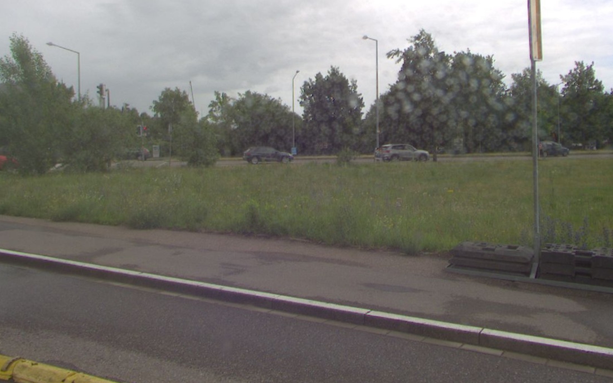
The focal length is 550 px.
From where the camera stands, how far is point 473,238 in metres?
7.67

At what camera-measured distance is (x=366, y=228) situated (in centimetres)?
803

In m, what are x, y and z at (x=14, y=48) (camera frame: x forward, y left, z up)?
(24.25, 13.11, 6.19)

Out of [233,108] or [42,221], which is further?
[233,108]

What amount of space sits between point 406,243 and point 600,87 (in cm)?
8266

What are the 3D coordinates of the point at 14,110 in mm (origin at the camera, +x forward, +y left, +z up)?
(23882, 12813, 3411)

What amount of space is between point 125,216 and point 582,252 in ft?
25.1

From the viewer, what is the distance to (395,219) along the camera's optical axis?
836 centimetres

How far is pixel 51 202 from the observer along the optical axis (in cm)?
1167

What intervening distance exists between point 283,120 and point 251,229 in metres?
58.2

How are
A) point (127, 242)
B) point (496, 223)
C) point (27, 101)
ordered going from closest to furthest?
point (127, 242) → point (496, 223) → point (27, 101)

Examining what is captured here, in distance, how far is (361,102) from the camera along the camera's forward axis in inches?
2720

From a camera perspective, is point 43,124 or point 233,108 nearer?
point 43,124

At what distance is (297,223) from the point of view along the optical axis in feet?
28.2

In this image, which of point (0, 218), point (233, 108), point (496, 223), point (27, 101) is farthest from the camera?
point (233, 108)

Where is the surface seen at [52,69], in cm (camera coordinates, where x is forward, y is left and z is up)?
(2490, 1172, 538)

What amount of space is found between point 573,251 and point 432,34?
138ft

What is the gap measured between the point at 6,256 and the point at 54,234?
4.50 feet

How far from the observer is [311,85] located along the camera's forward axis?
69674 millimetres

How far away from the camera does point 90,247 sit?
8.01 metres

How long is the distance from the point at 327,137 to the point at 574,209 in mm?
63840

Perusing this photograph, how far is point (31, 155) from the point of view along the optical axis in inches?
949

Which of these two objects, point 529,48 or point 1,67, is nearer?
point 529,48
